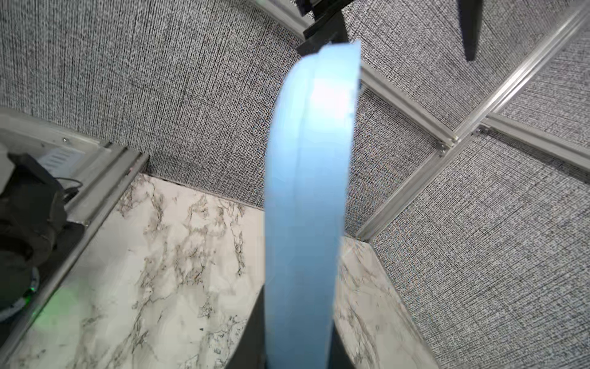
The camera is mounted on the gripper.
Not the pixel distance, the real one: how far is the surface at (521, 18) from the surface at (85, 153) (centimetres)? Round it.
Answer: 96 centimetres.
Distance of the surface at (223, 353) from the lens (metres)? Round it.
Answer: 0.28 metres.
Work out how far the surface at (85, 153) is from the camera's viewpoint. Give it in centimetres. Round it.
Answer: 40 centimetres.
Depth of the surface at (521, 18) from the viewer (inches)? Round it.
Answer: 18 inches.
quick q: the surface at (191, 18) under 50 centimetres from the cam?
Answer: Yes.
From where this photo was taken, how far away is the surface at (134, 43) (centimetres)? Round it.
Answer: 37 centimetres.
